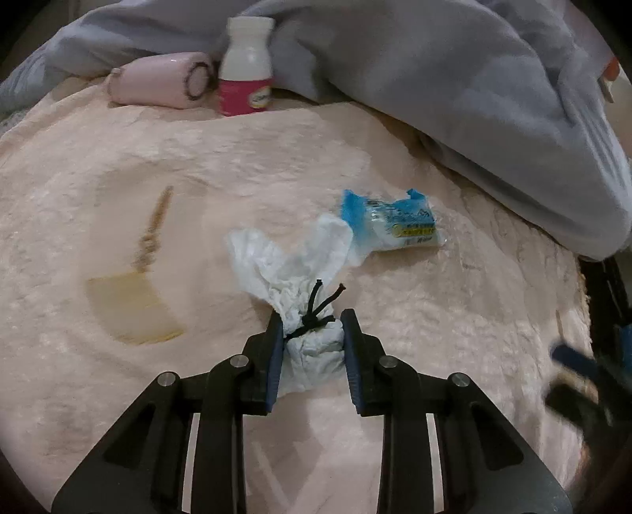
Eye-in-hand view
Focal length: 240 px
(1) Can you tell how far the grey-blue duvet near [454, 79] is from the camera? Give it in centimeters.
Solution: 12.5 centimeters or so.
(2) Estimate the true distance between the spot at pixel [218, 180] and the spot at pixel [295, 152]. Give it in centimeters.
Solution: Roughly 6.1 centimeters.
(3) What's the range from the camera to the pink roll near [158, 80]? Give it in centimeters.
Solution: I'd estimate 16.0 centimeters.
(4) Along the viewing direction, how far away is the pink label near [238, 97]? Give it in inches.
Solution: It's roughly 7.0 inches from the lens.
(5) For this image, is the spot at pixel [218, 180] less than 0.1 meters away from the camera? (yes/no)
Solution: No.
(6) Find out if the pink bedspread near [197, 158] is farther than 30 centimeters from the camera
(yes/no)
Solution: No.
